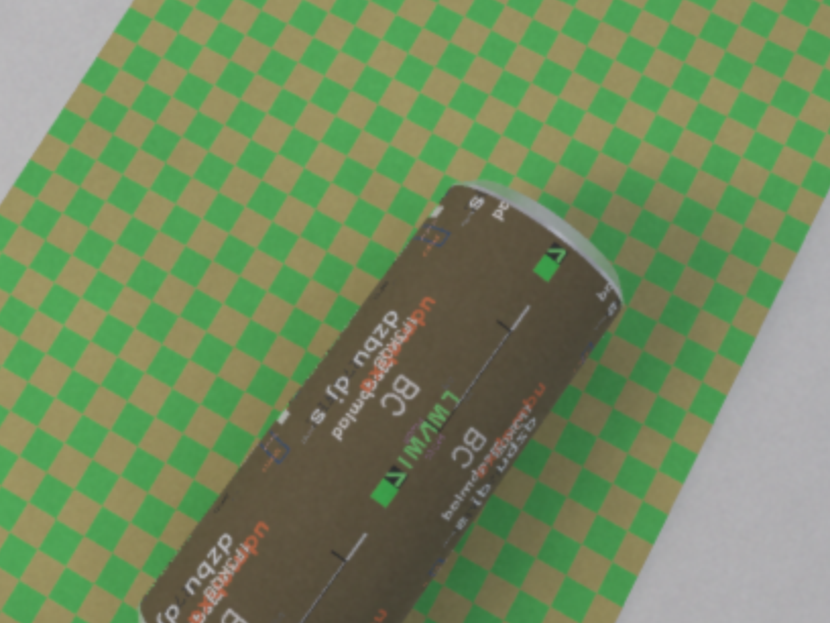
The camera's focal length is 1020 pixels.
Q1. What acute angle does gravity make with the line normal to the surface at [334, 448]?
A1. 19°.

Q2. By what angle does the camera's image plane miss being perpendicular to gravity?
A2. 9°.

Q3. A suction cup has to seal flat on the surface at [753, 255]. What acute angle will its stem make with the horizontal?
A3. 90°.

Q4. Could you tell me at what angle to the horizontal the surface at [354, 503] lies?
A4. 5°.

